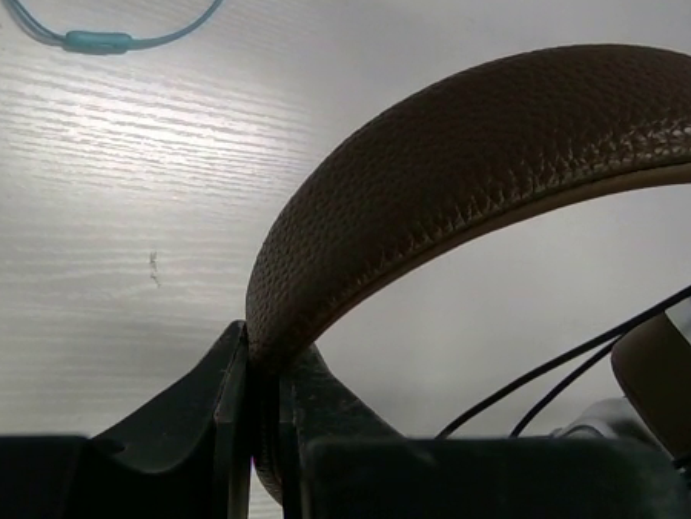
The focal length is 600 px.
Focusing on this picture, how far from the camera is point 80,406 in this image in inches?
8.56

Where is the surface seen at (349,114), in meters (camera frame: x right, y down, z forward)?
(0.001, -0.073, 0.304)

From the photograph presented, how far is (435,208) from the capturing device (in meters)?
0.093

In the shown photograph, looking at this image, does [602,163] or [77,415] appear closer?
[602,163]

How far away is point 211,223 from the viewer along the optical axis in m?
0.255

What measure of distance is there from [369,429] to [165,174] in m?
0.187

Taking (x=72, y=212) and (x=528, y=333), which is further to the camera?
(x=528, y=333)

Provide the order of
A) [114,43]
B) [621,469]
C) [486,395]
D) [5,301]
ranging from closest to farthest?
1. [621,469]
2. [5,301]
3. [114,43]
4. [486,395]

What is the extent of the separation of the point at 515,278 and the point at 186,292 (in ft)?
0.692

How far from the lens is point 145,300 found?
235 mm

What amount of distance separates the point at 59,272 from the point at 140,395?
58 millimetres

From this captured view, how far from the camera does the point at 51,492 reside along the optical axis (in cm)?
3.2

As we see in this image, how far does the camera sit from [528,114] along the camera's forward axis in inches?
3.76

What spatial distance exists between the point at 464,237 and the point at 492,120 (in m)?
0.019

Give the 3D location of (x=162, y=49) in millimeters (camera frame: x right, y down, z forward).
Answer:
(-77, -88, 246)

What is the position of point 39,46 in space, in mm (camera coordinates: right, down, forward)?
(-115, -80, 216)

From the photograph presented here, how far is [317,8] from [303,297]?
23.3 cm

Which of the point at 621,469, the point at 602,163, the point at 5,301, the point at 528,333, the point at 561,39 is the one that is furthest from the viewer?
the point at 561,39

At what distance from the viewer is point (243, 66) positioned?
0.882 feet

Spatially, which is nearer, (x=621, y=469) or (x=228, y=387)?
(x=621, y=469)

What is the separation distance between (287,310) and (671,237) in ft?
1.535

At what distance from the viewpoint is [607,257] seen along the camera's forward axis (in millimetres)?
434

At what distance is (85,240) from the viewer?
222 mm
